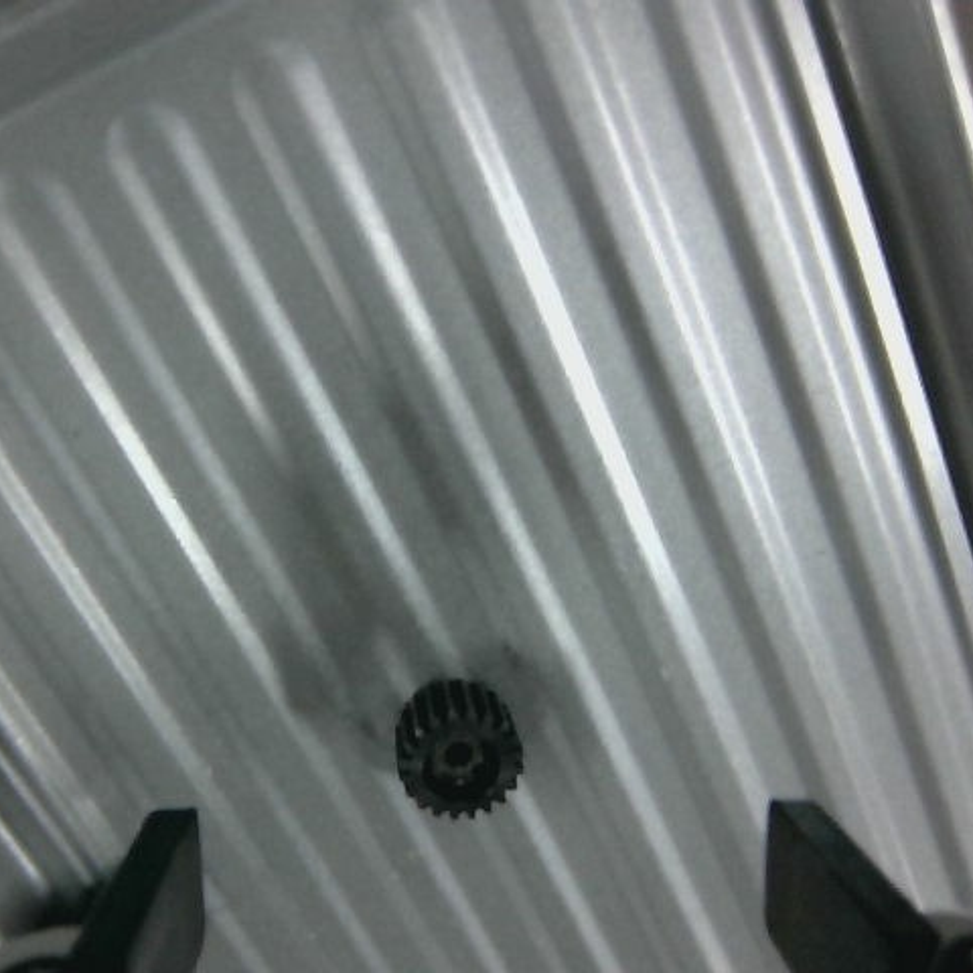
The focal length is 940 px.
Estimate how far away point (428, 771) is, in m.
0.16
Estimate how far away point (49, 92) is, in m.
0.14
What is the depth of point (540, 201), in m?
0.15
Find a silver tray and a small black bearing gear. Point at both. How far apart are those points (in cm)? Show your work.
Silver tray: at (605, 303), depth ≈ 15.2 cm
Small black bearing gear: at (455, 751), depth ≈ 16.6 cm
Gap across the image ≈ 8.0 cm
Depth gap = 16.6 - 15.2 = 1.4 cm
Total distance = √(gap across the image² + depth gap²) = √(8.0² + 1.4²) = 8.1 cm
